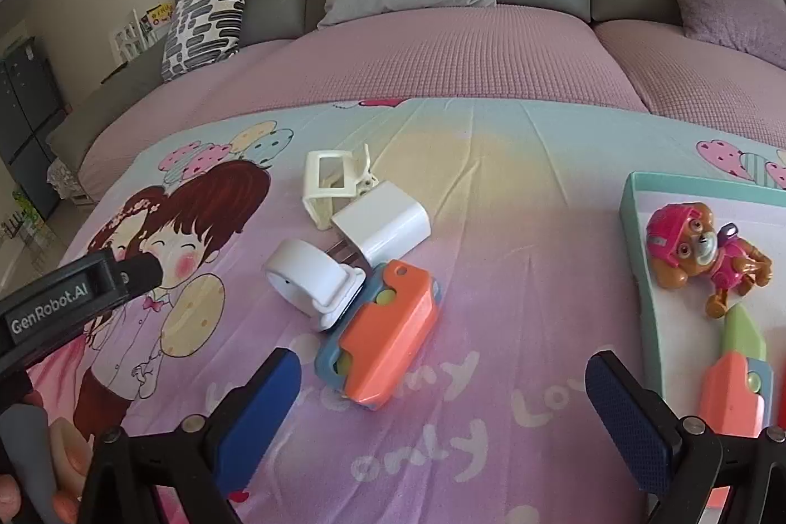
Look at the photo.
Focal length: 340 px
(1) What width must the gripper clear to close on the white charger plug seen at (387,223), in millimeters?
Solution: 42
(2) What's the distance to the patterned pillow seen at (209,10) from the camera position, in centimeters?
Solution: 65.2
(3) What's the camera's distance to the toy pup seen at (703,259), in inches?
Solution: 5.2
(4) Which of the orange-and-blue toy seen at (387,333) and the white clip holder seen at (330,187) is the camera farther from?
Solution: white clip holder
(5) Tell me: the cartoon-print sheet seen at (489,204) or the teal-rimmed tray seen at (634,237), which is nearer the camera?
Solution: teal-rimmed tray
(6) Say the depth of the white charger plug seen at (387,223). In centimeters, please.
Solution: 18.1
